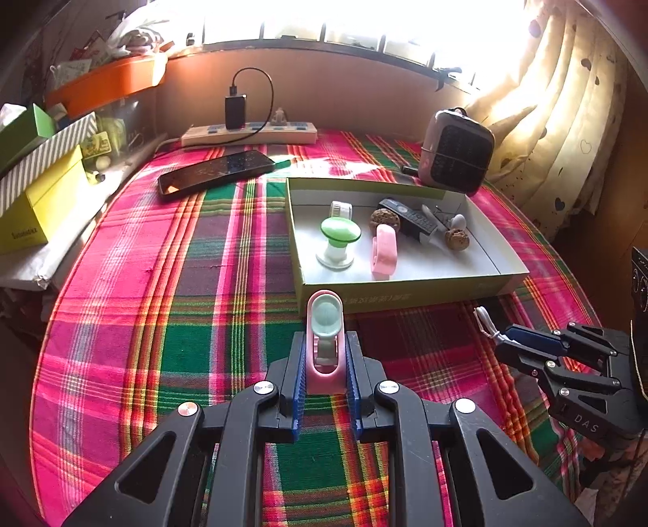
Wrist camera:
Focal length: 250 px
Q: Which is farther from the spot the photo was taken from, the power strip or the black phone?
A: power strip
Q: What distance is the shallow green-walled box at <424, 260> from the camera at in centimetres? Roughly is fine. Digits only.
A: 24
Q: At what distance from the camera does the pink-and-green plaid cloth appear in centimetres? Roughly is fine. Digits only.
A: 17
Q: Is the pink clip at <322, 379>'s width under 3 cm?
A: yep
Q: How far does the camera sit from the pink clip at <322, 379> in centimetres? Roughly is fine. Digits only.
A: 10
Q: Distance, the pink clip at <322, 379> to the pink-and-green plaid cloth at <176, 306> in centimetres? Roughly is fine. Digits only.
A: 13
